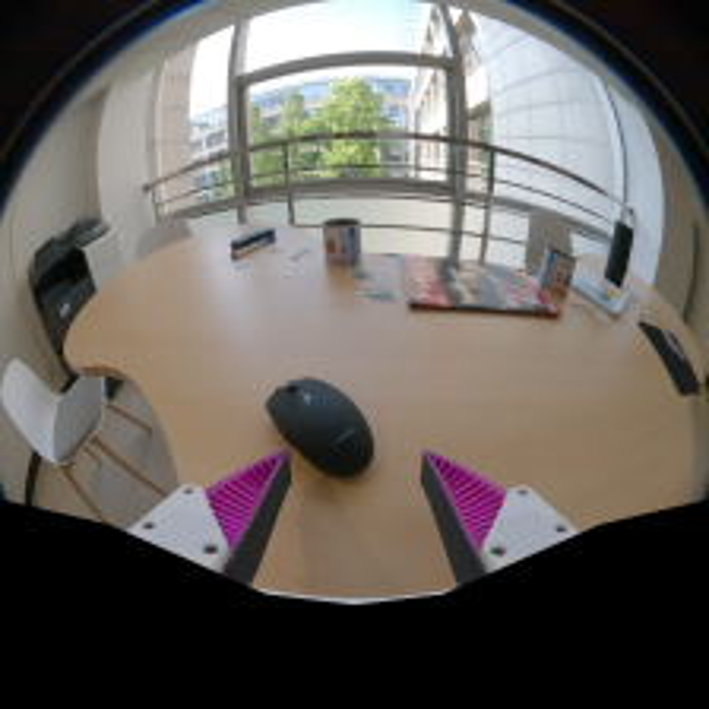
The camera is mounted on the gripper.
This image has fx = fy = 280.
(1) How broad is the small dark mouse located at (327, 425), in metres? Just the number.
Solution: 0.058
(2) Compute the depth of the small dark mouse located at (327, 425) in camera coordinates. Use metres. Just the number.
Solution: 0.200
